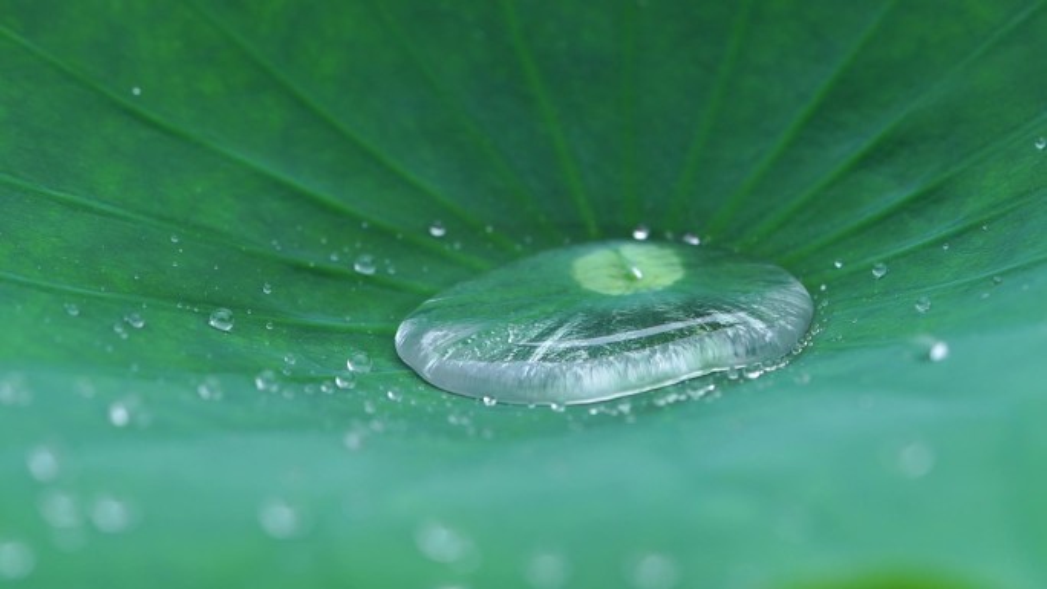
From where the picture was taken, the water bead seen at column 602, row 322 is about 24.4 centimeters away.
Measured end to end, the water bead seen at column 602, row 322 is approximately 5.3 centimeters.
